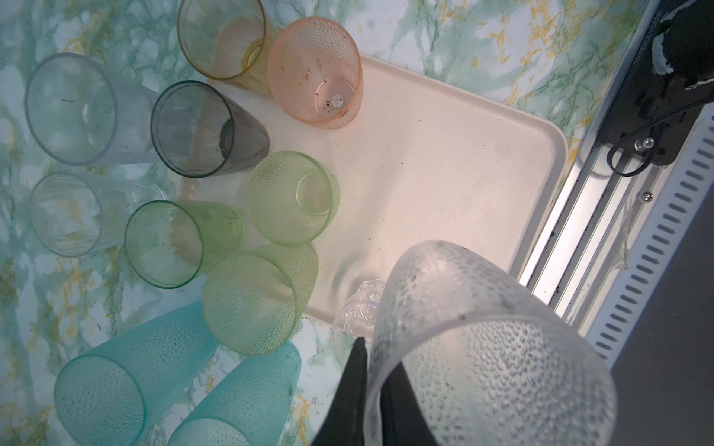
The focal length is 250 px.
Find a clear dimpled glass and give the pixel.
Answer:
[482,348]

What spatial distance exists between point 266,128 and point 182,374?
239 millimetres

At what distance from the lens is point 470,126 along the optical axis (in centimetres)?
26.0

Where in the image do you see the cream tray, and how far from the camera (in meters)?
(425,174), 0.269 meters

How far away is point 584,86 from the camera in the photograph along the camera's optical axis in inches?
9.85

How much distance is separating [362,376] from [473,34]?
29.7cm

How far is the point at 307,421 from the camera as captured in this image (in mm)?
310

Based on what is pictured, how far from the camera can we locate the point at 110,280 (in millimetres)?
315

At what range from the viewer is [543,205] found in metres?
0.258

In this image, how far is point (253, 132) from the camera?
0.235m

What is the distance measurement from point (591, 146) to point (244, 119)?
339mm

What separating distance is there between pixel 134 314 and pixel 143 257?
0.157 metres

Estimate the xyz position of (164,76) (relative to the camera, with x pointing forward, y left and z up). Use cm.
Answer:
(28.6, 24.0, 14.0)

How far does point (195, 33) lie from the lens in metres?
0.207

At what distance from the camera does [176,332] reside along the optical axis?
24.1cm

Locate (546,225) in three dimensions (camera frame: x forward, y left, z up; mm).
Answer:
(265, -184, -19)

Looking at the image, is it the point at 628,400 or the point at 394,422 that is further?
the point at 628,400

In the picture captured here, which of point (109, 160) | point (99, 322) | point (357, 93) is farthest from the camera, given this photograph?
point (99, 322)

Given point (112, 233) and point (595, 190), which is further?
point (595, 190)
